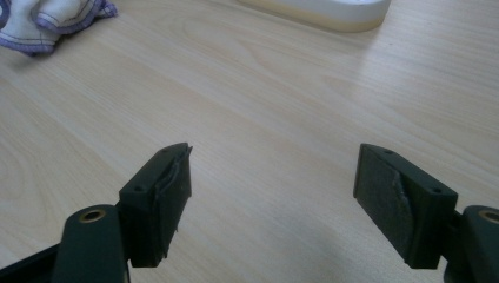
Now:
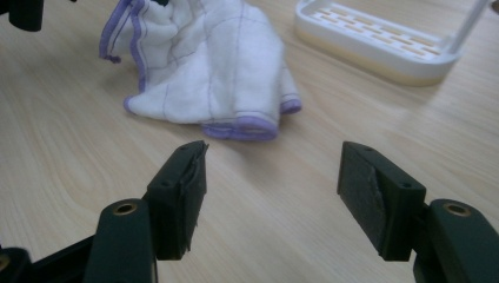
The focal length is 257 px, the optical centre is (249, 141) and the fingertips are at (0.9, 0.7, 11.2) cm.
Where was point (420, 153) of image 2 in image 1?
[364, 95]
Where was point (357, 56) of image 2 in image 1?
[293, 8]
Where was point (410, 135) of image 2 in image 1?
[353, 79]
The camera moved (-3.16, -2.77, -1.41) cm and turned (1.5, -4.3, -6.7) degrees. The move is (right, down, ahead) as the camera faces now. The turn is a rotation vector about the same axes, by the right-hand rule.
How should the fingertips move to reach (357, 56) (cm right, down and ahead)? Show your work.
Match in image 1: (293, 8)
Lens distortion: small
Without the rotation = (293, 8) rotated by (-1.5, 4.3, 6.7) degrees = (327, 21)
Disparity in y = 21 - 56 = -35 px
Pixels from centre = 21 - 141 = -120 px
Depth = (focal length * move down - pixels from centre * move ahead) / disparity = (257 * (-2.77) - (-120) * (-1.41)) / (-35) = (-711.89 - 169.2) / (-35) = -881.09 / (-35) = 25.2 cm
Right of the camera = (x - centre x) * depth / focal length = (357 - 249) * 25.2 / 257 = 10.6 cm
Down from the camera = (y - centre y) * depth / focal length = (56 - 141) * 25.2 / 257 = -8.3 cm
Offset = (right, down, depth) - fingertips = (10.6, -8.3, 25.2) - (0.9, 0.7, 11.2) = (9.7, -9.0, 14.0) cm
If I closed now, would that point be between the fingertips? no
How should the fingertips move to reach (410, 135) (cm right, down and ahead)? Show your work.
Match in image 1: (353, 79)
Lens distortion: small
Without the rotation = (353, 79) rotated by (-1.5, 4.3, 6.7) degrees = (382, 98)
Disparity in y = 98 - 135 = -37 px
Pixels from centre = 98 - 141 = -43 px
Depth = (focal length * move down - pixels from centre * move ahead) / disparity = (257 * (-2.77) - (-43) * (-1.41)) / (-37) = (-711.89 - 60.63) / (-37) = -772.52 / (-37) = 20.9 cm
Right of the camera = (x - centre x) * depth / focal length = (410 - 249) * 20.9 / 257 = 13.1 cm
Down from the camera = (y - centre y) * depth / focal length = (135 - 141) * 20.9 / 257 = -0.5 cm
Offset = (right, down, depth) - fingertips = (13.1, -0.5, 20.9) - (0.9, 0.7, 11.2) = (12.2, -1.2, 9.7) cm
If I closed now, would that point be between the fingertips? no
